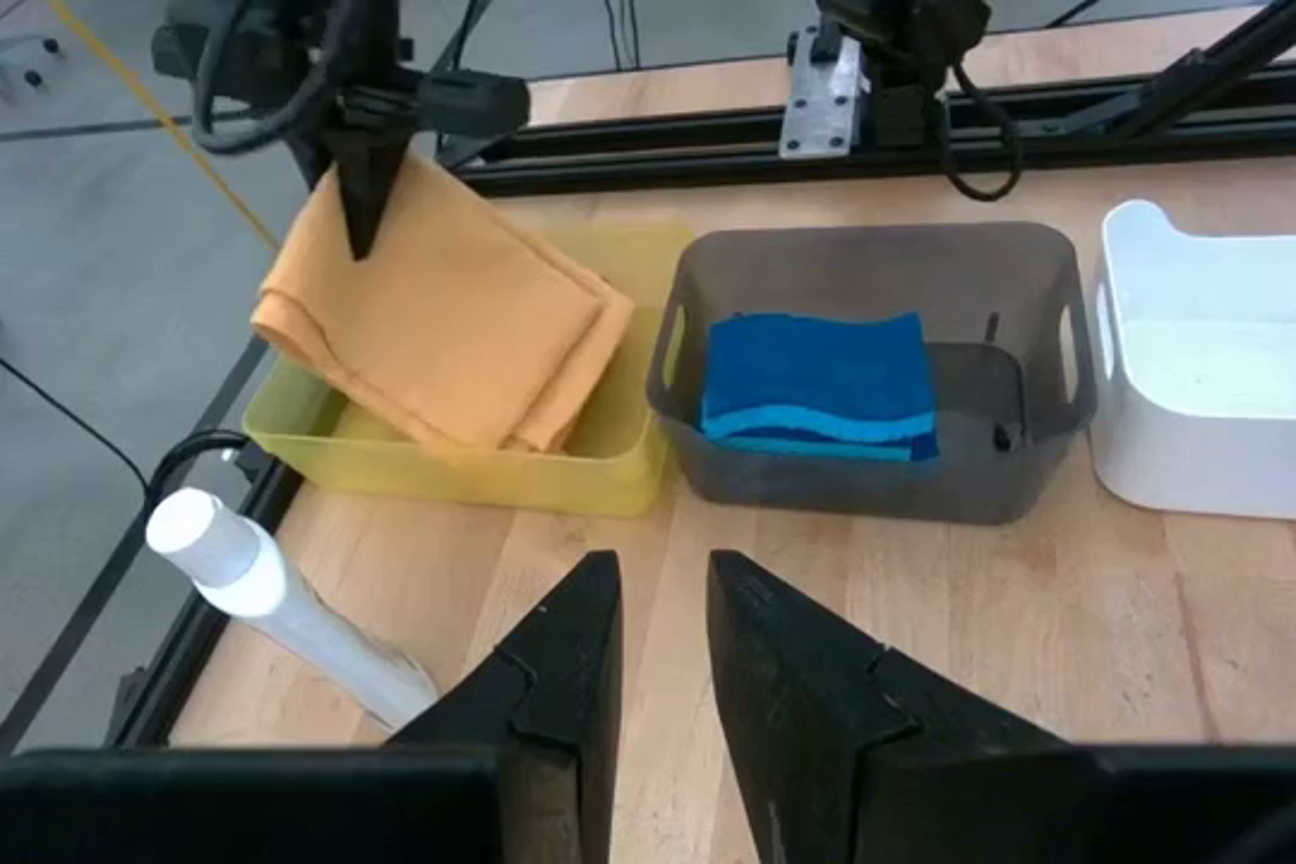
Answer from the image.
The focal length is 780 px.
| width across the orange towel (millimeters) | 177 |
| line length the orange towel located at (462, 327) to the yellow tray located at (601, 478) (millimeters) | 119 |
